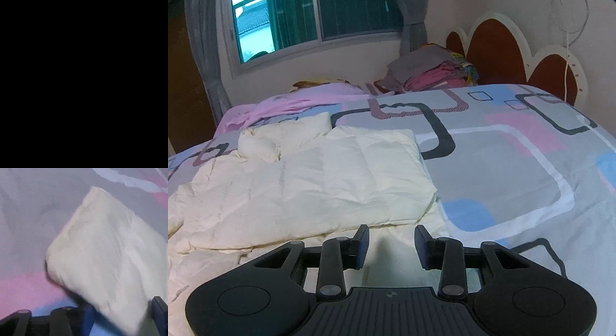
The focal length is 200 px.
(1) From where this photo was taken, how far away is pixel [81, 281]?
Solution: 129 millimetres.
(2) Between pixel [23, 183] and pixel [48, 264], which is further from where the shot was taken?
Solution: Pixel [23, 183].
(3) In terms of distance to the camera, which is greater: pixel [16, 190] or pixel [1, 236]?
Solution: Pixel [16, 190].
